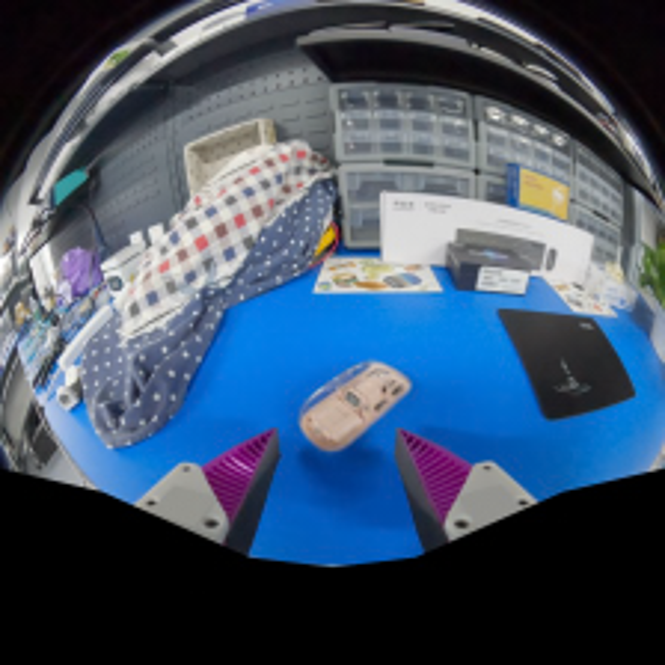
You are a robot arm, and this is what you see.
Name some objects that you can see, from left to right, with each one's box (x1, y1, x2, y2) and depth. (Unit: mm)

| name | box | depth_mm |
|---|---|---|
| blue polka dot cloth | [80, 178, 335, 448] | 236 |
| woven beige basket | [184, 119, 276, 196] | 563 |
| transparent beige computer mouse | [300, 362, 413, 451] | 230 |
| sticker sheet | [315, 255, 442, 294] | 469 |
| clear plastic drawer cabinet | [338, 163, 475, 249] | 461 |
| white box | [380, 193, 594, 285] | 435 |
| small black box | [445, 243, 531, 294] | 369 |
| clear plastic drawer cabinet | [478, 175, 508, 205] | 398 |

